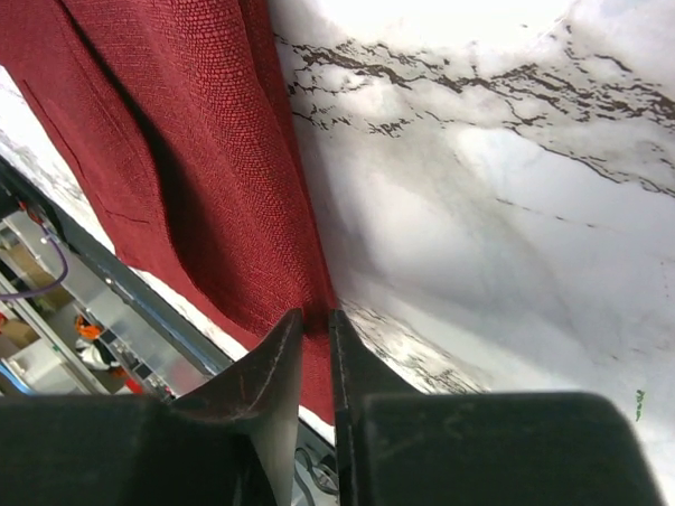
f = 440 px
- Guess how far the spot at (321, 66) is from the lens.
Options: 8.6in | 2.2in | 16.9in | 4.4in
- 4.4in
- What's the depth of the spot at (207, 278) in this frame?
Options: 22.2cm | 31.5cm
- 22.2cm
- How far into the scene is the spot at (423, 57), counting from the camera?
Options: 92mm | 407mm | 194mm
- 92mm
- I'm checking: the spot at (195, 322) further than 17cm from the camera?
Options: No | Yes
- Yes
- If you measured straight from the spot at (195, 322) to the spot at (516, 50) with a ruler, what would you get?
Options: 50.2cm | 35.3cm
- 35.3cm
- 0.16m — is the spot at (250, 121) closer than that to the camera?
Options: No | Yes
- Yes
